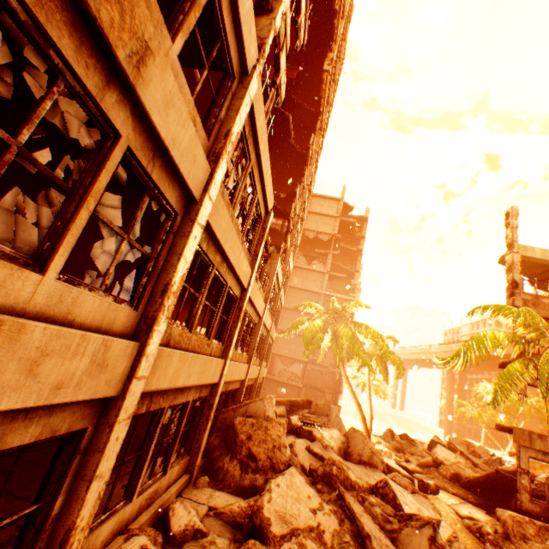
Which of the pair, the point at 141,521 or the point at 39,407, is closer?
the point at 39,407

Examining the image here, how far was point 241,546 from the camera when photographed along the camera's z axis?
5.12 meters

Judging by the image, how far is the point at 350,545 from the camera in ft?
18.5

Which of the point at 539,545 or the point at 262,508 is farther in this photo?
the point at 539,545

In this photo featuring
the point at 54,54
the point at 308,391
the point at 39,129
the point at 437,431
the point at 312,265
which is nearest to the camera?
the point at 54,54

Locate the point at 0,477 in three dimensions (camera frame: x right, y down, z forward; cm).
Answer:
(-522, 387, 523)

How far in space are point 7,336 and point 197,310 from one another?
3889 mm

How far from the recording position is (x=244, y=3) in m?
4.55

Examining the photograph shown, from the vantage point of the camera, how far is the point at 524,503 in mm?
11250

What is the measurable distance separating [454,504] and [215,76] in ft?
80.6

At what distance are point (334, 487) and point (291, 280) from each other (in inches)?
1274

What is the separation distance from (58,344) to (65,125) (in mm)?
3303

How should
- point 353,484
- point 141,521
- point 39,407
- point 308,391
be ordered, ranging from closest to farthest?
point 39,407 < point 141,521 < point 353,484 < point 308,391

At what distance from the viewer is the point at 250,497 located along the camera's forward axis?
25.2ft

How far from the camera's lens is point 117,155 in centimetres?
282

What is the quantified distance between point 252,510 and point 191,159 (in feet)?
23.5

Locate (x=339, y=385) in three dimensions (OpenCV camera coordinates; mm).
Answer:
(8641, 14822, 36625)

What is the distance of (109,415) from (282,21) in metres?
9.52

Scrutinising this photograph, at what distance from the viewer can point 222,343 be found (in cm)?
846

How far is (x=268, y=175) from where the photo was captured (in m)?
8.81

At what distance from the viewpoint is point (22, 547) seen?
2.85m

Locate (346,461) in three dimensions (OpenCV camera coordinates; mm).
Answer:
(2822, 7298, 10688)
